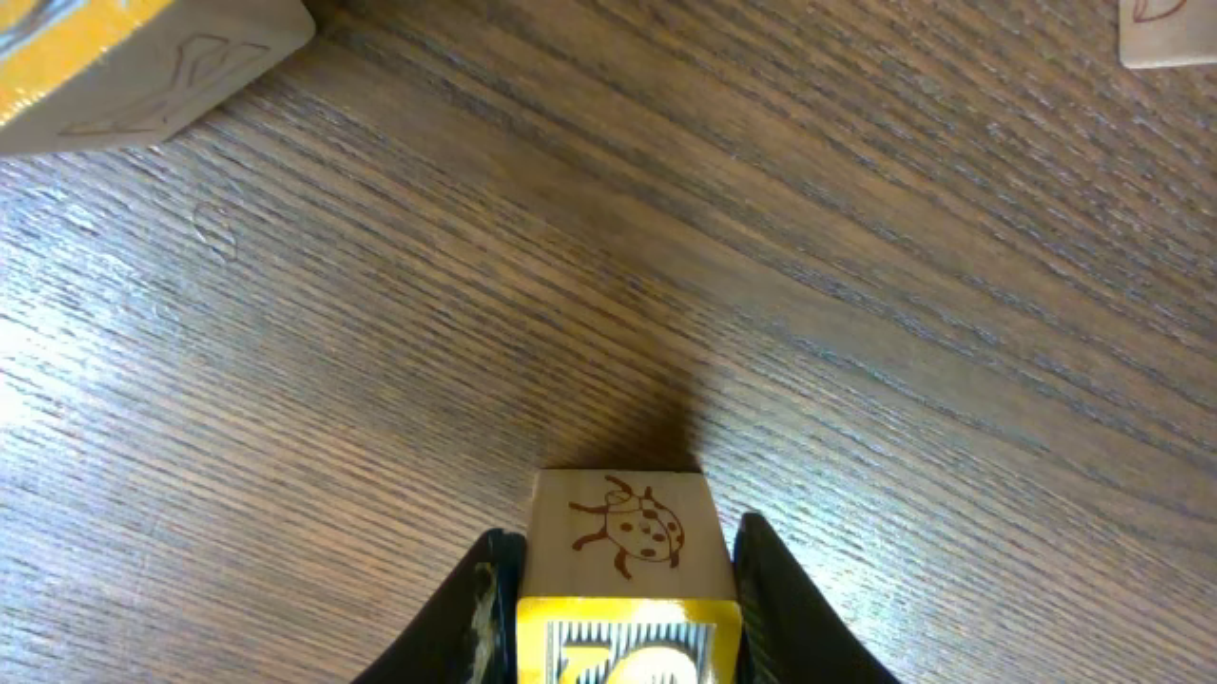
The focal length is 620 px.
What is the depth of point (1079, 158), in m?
0.09
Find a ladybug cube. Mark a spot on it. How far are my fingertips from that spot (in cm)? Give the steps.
Where the fingertips would meet: pixel (603, 561), depth ~ 9.5 cm
Ladybug cube: pixel (628, 610), depth ~ 7.8 cm
Ahead = object depth - fingertip depth = 7.8 - 9.5 = -1.7 cm
Right of the fingertips ~ 0.3 cm
Down from the fingertips ~ 0.0 cm
Distance = sqrt(ahead**2 + right**2 + down**2) = sqrt((-1.7)**2 + 0.3**2 + 0.0**2) = 1.7 cm
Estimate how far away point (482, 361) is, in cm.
10.0
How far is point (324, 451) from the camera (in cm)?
10.4
